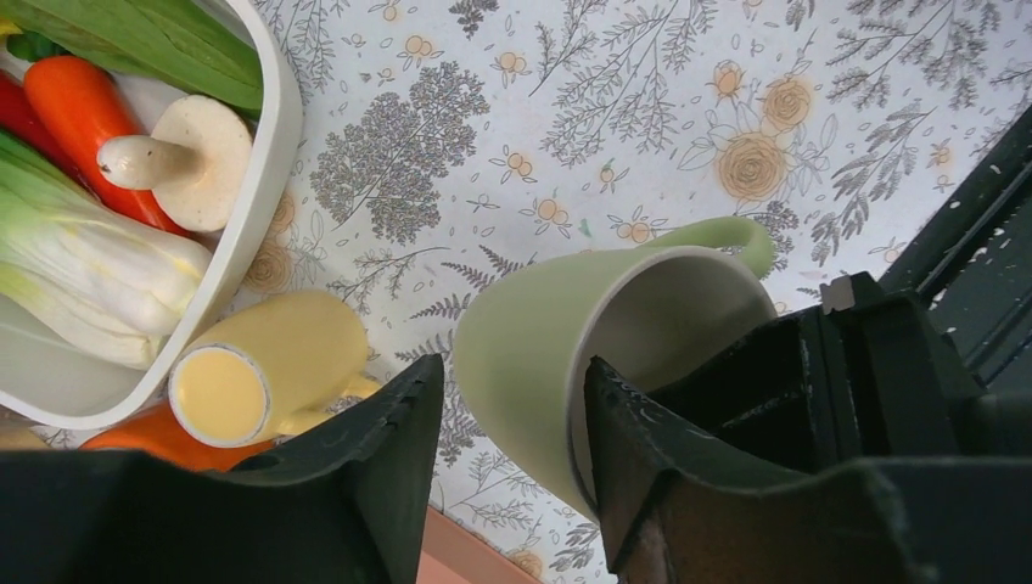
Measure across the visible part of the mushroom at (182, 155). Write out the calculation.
Real size ≈ 7.1 cm
Opposite edges: (156, 197), (216, 101)
Size in pixels = sqrt((216 - 156)^2 + (197 - 101)^2) = 113 px
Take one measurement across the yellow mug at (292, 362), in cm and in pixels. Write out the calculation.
Real size ≈ 12.0 cm
Opposite edges: (174, 412), (365, 332)
Size in pixels = sqrt((365 - 174)^2 + (412 - 332)^2) = 207 px
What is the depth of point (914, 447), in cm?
9.4
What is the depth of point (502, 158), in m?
0.333
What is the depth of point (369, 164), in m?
0.341
